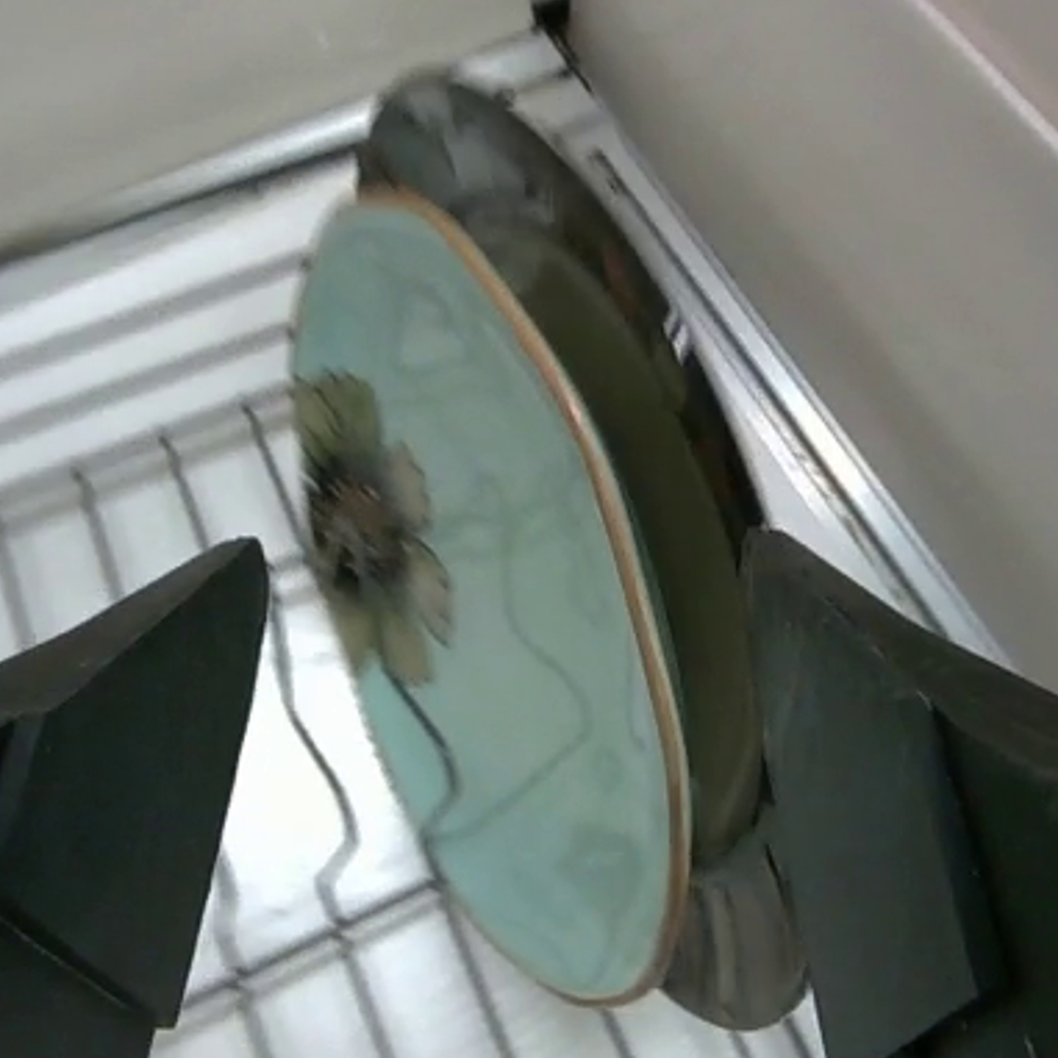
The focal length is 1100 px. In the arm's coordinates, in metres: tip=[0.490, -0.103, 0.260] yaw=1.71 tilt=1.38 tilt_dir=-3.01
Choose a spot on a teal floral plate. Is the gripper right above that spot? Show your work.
Teal floral plate: pixel (495, 717)
Spot straight below the gripper: (505, 746)
Offset right in the image ≈ -0.002 m
Offset up in the image ≈ 0.007 m
Image right, in the arm's axes = (cos(yaw), sin(yaw)) = (cos(1.71), sin(1.71)) = (-0.139, 0.990)
Image up, in the arm's axes = (-sin(yaw), cos(yaw)) = (-0.990, -0.139)
Move = offset right × image right + offset up × image up = -0.002 × (-0.139, 0.990) + 0.007 × (-0.990, -0.139) = (-0.007, -0.003) m
Goal = tip + move = (0.490, -0.103) + (-0.007, -0.003) = (0.483, -0.106) m
Distance to move = √((-0.007)² + (-0.003)²) = 0.008 m
Lined up (within 0.02 m)? 0.008 < 0.02, so yes
